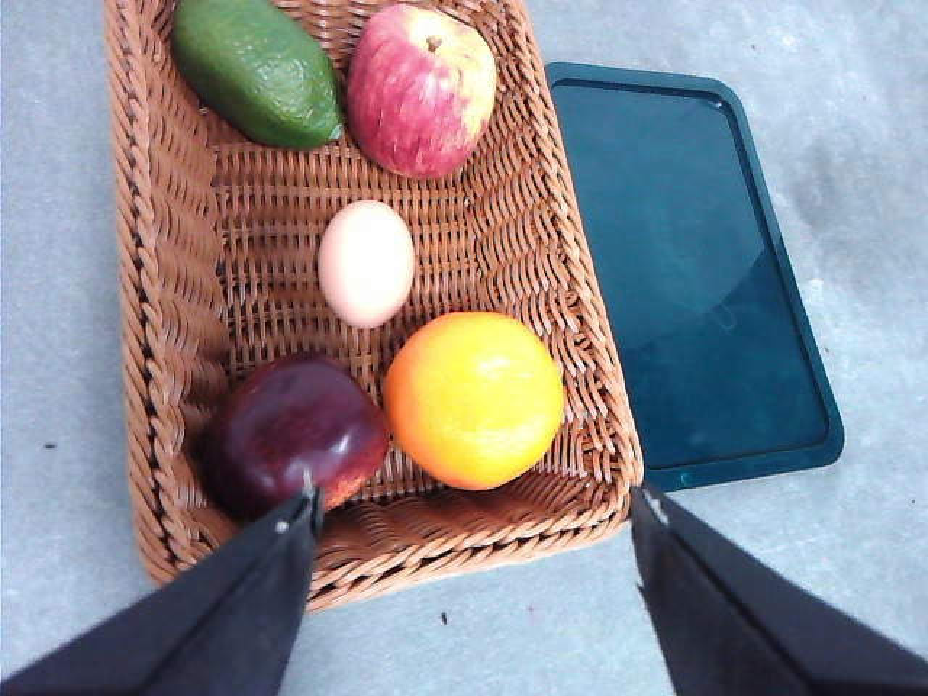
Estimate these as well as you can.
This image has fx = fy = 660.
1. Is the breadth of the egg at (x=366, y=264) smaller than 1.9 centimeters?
Nope
